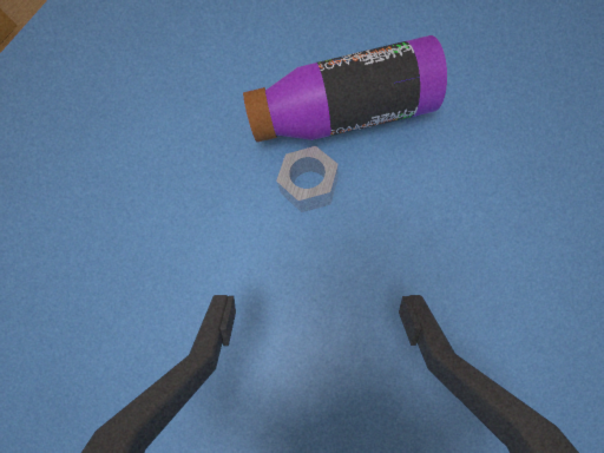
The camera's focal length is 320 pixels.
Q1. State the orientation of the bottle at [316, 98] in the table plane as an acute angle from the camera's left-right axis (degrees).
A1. 11 degrees.

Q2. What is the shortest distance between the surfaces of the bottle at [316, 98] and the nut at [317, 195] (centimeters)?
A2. 0.7 cm.

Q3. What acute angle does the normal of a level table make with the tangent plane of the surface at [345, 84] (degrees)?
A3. 63 degrees.

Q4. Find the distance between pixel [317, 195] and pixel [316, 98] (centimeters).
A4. 5.3 cm.

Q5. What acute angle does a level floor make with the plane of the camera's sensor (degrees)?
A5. 22 degrees.

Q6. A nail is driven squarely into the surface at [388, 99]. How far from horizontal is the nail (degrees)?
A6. 28 degrees.

